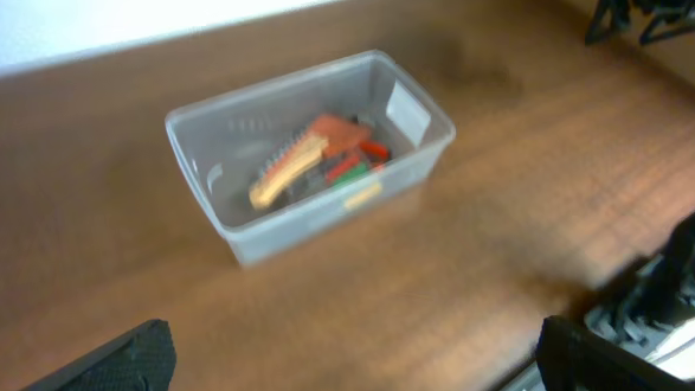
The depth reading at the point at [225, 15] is 28.7 inches.
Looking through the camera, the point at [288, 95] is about 20.5 inches away.
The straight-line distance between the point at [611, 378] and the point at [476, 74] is 28.8 inches.
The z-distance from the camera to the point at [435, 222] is 20.5 inches.
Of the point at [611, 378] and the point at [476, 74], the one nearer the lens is the point at [611, 378].
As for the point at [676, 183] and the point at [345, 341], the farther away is the point at [676, 183].
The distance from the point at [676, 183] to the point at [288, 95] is 25.2 inches.
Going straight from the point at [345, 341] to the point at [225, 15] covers 24.7 inches.
